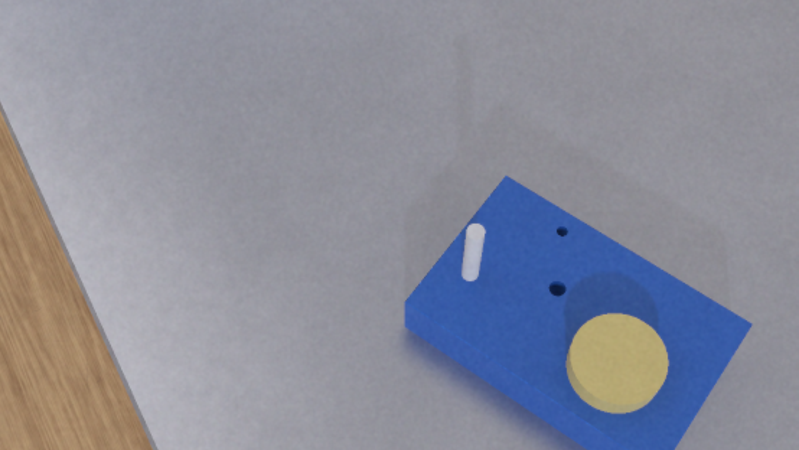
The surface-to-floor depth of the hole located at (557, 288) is 1.1 cm.
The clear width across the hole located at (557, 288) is 0.7 cm.
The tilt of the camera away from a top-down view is 29 deg.
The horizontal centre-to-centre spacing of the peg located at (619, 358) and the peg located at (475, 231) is 6.7 cm.
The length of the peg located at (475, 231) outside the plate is 3.5 cm.
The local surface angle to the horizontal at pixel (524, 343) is 0 deg.
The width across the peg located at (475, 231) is 0.7 cm.
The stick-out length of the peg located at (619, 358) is 1.0 cm.
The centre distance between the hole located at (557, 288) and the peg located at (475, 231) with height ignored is 3.5 cm.
